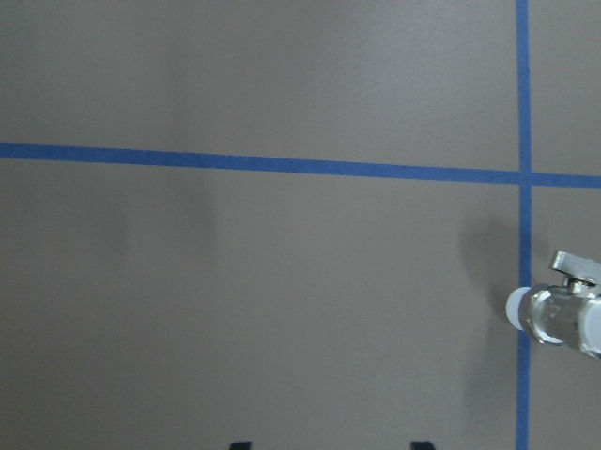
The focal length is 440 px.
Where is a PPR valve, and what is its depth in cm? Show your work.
Location: (556, 314)
Opposite edges: (550, 343), (574, 255)
Size in the image = √((574 - 550)² + (343 - 255)²) = 91 px
Physical size ≈ 5.9 cm
Depth = focal length · physical size / size in the image = 440 · 5.9 / 91 = 28.5 cm
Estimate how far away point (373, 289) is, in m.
0.314
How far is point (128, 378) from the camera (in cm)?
29.4
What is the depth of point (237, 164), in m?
0.305
